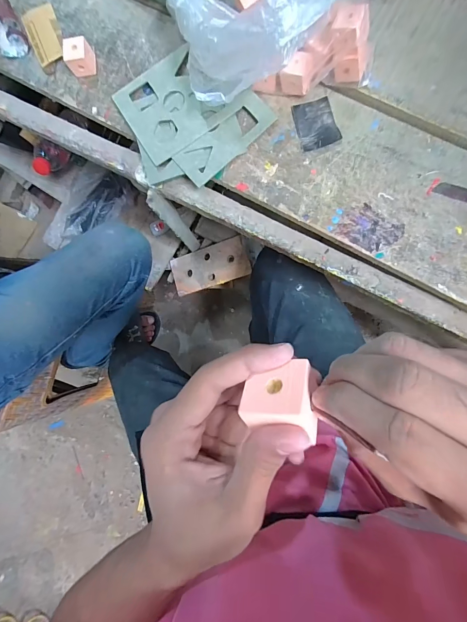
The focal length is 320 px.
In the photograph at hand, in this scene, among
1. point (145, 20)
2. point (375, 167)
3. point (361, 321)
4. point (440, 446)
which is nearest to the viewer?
point (440, 446)

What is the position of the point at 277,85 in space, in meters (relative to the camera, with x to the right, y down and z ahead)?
(0.058, -0.296, 0.419)

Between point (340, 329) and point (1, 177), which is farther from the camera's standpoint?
point (1, 177)

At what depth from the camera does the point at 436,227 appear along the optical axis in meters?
0.390

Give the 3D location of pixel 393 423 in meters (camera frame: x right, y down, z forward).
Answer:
(0.059, 0.041, 0.118)

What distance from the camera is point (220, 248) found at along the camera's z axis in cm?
73.8

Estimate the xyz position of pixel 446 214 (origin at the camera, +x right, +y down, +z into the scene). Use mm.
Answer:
(261, -118, 391)

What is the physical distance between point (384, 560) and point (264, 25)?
1.432 feet

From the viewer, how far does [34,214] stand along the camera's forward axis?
44.88 inches

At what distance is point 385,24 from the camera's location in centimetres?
41.5

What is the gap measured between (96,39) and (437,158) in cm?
49.8

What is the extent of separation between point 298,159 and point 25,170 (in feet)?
2.492

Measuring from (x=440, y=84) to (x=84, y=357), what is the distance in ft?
2.626

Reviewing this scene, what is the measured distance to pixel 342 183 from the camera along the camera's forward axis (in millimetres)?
408

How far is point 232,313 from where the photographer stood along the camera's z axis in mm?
1050

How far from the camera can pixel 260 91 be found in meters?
0.425

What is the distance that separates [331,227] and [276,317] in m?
0.179

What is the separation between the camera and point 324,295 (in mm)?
513

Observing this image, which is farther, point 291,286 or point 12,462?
point 12,462

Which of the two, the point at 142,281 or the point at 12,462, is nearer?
the point at 142,281

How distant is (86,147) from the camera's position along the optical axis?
478mm

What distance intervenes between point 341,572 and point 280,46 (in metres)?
0.437

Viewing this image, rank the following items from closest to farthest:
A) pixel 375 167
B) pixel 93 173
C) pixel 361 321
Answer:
1. pixel 375 167
2. pixel 93 173
3. pixel 361 321
